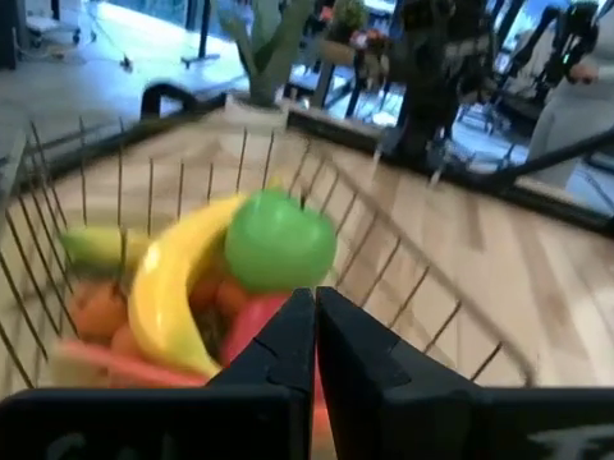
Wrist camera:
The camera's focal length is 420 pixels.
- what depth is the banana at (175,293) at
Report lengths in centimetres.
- 24.2 cm
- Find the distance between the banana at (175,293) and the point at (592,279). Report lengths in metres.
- 0.553 m
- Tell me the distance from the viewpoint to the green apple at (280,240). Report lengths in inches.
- 10.7 in
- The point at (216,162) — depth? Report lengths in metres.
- 0.555 m
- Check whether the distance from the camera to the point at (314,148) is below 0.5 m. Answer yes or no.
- no
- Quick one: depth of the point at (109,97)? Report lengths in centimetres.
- 278.1 cm
